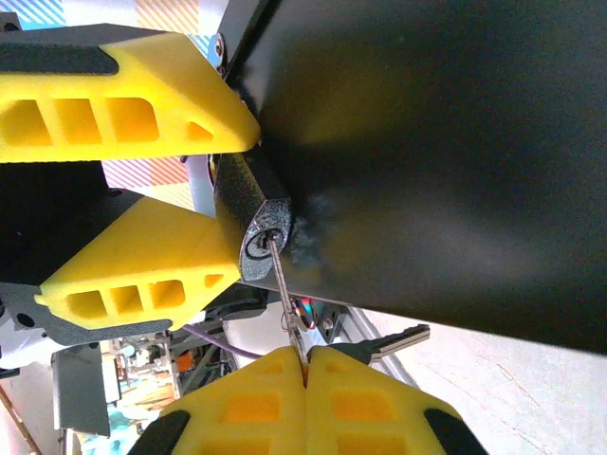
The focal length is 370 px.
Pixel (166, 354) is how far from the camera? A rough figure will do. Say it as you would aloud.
three thousand two hundred fifty-three millimetres

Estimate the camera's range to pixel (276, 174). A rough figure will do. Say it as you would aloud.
ninety-seven millimetres

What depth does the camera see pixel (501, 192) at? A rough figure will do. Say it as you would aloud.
forty-three millimetres

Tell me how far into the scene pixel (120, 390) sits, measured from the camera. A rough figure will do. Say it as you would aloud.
three thousand two hundred nine millimetres

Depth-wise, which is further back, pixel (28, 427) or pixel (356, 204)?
pixel (28, 427)

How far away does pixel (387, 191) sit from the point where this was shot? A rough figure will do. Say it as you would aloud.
sixty-three millimetres

